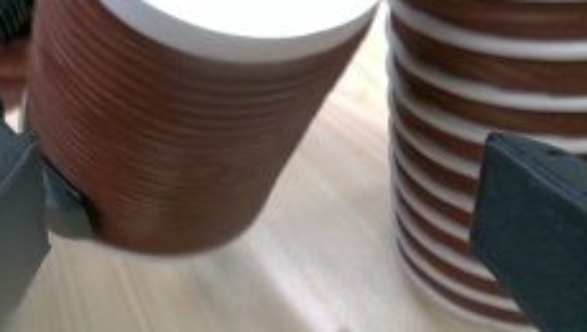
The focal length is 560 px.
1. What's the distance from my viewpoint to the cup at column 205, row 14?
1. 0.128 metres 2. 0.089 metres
2
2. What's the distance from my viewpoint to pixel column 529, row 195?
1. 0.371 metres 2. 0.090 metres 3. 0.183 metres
2
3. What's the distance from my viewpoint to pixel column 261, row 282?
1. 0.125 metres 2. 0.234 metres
2
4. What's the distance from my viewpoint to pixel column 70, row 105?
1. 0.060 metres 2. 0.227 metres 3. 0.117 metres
3
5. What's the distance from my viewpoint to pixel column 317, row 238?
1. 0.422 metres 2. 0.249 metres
2
